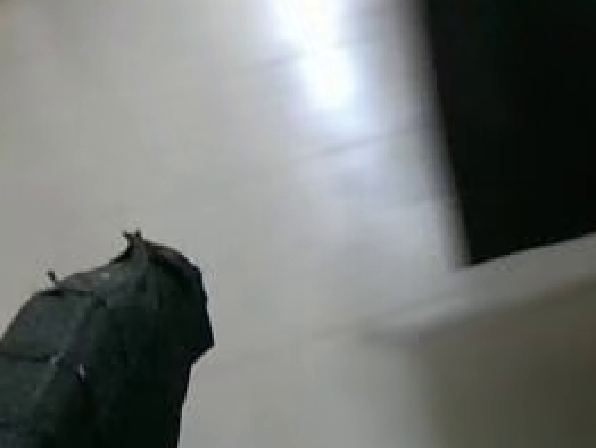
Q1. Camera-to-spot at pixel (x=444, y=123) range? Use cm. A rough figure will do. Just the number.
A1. 96

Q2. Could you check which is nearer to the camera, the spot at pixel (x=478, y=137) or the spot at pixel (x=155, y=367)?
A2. spot at pixel (x=155, y=367)

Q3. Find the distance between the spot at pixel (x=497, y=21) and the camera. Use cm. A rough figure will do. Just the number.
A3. 83

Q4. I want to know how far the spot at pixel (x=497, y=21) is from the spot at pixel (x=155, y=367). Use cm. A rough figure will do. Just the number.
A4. 79

